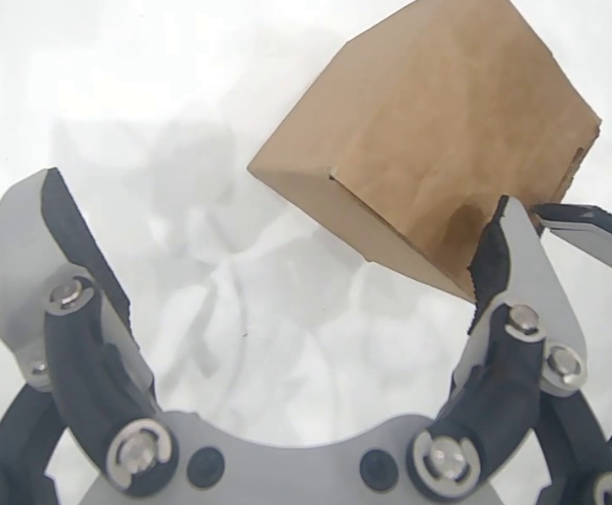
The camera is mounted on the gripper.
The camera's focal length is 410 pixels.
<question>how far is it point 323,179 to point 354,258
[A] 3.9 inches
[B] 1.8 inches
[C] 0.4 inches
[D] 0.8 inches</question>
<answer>[A]</answer>
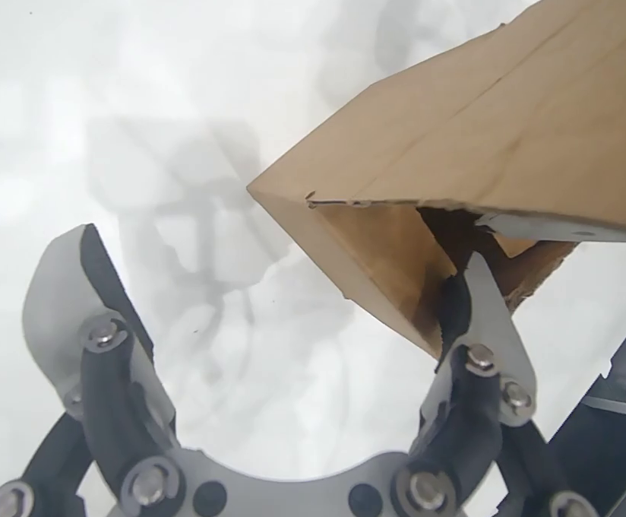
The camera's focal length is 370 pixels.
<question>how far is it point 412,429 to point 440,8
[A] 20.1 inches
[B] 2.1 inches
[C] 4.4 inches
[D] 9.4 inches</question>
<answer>[D]</answer>
